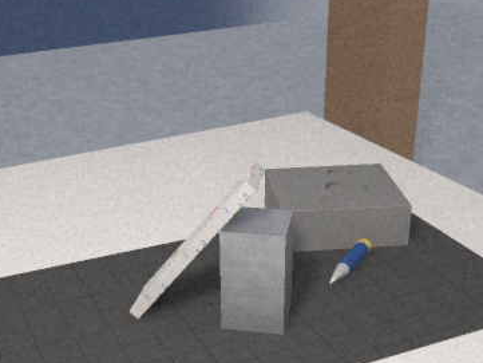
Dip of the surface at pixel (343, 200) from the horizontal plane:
6 deg
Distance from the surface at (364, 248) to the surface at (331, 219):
0.050 meters
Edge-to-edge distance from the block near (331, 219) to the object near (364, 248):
0.007 meters
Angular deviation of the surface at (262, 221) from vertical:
90 deg
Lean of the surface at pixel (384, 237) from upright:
0 deg
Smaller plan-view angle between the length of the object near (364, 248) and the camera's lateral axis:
61 deg
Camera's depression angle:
22 deg
